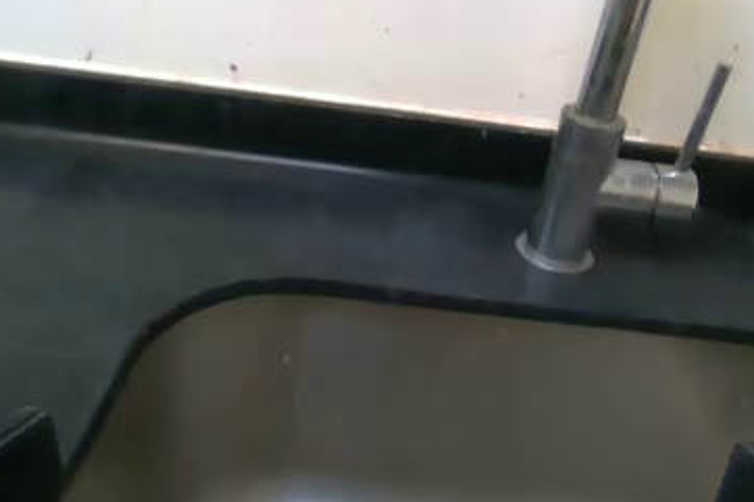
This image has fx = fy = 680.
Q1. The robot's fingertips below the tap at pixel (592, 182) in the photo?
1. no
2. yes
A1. 2

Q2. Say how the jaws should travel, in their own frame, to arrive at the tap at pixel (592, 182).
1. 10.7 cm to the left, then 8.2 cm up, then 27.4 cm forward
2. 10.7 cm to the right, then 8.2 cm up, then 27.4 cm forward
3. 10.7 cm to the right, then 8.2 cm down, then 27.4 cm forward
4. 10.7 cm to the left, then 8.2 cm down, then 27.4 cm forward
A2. 3

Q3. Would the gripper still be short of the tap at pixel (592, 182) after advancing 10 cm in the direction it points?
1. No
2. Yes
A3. 2

